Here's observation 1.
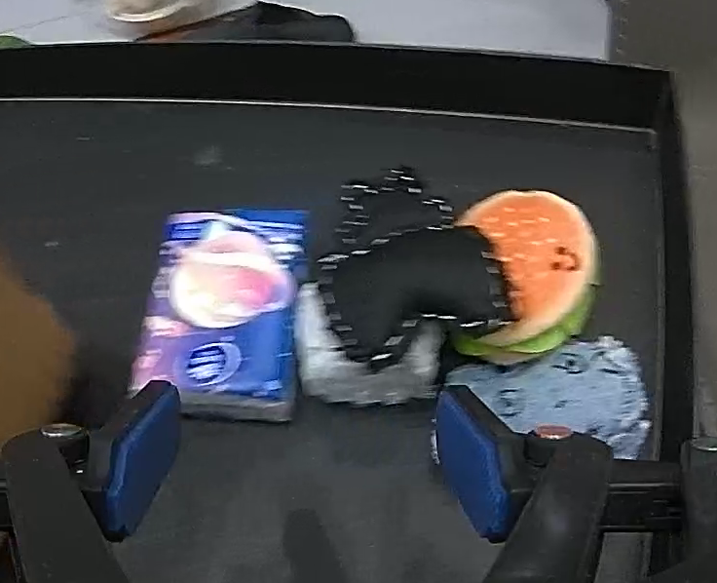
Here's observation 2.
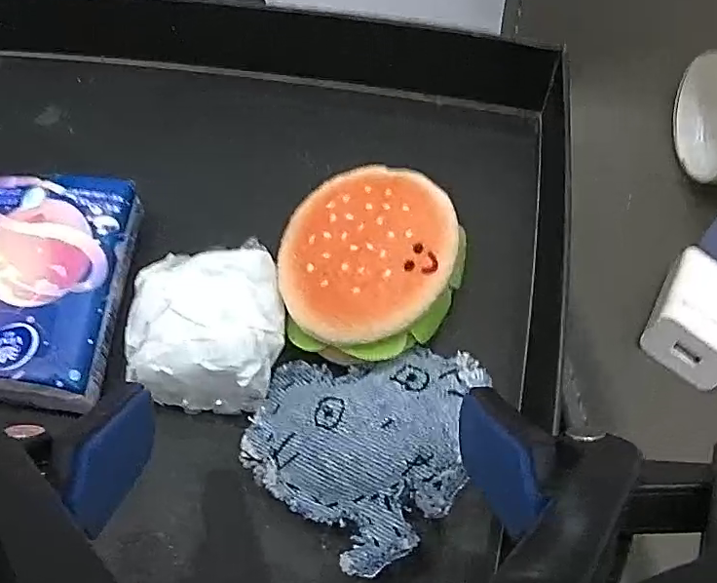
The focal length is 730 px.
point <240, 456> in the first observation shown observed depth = 0.236 m
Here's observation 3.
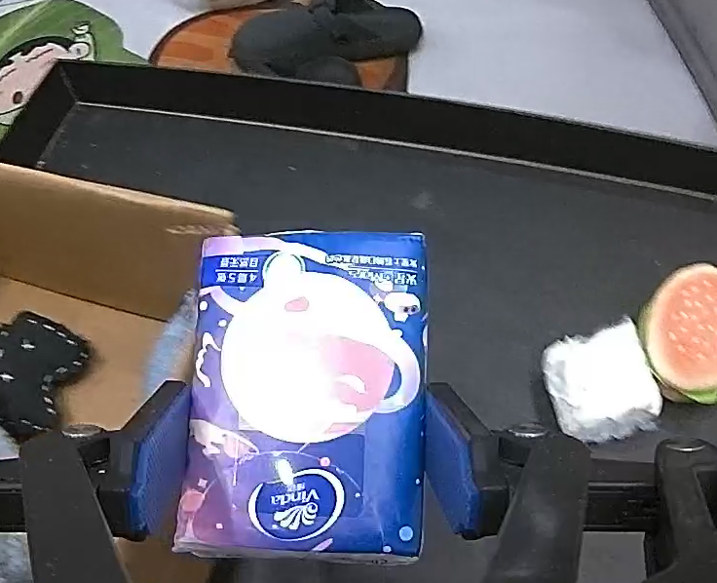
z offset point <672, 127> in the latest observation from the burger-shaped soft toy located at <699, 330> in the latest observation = 0.751 m
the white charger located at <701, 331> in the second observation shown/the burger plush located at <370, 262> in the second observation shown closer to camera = the burger plush
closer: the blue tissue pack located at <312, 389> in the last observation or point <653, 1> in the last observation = the blue tissue pack located at <312, 389> in the last observation
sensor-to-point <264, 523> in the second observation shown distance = 0.194 m
